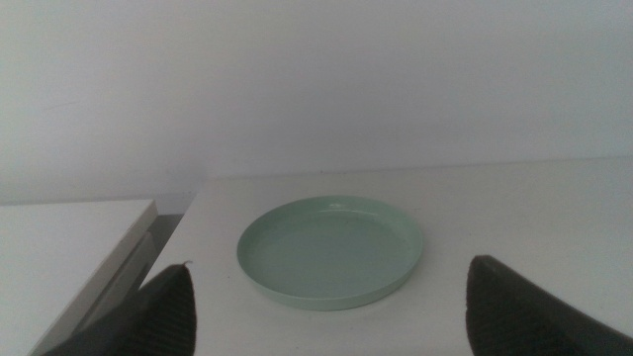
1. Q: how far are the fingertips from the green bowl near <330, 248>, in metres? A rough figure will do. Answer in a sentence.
The straight-line distance between the gripper tips and the green bowl near <330, 248> is 0.35 m.
